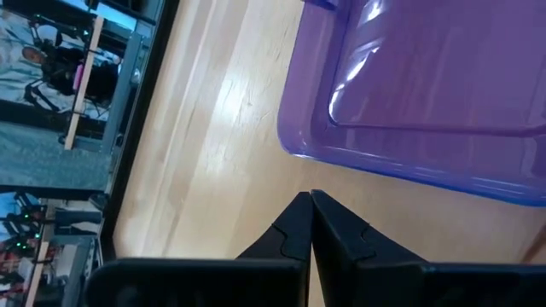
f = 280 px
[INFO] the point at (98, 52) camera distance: 271.6 cm
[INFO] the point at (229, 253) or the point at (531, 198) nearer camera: the point at (531, 198)
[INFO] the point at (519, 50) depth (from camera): 9.0 cm
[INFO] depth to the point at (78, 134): 274.7 cm
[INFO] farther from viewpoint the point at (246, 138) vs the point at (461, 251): the point at (246, 138)
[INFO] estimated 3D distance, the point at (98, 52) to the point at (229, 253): 324.6 cm
